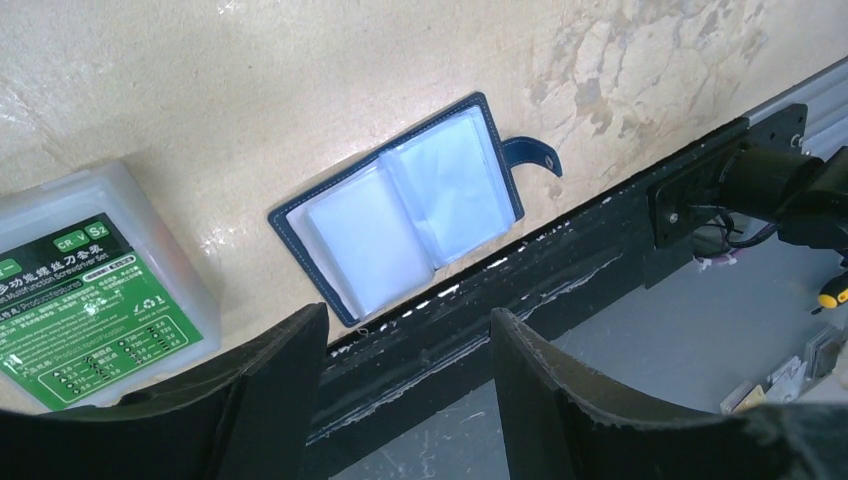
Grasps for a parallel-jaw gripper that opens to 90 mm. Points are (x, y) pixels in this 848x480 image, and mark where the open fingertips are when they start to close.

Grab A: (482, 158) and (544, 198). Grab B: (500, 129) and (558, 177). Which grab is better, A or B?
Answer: B

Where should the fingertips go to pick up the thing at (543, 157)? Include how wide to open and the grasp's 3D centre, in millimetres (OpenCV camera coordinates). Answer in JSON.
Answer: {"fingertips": [[527, 109], [534, 191]], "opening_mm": 60, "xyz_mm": [70, -64, 301]}

